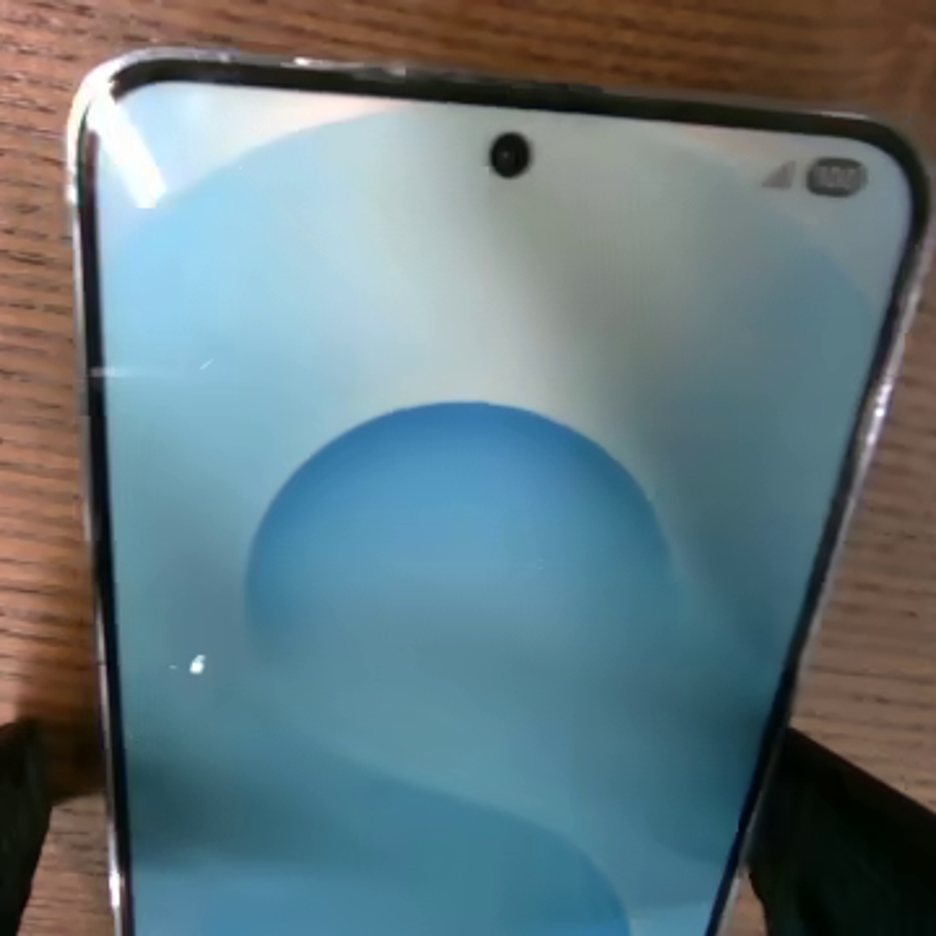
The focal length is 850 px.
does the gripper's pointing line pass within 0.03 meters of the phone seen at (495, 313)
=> nope
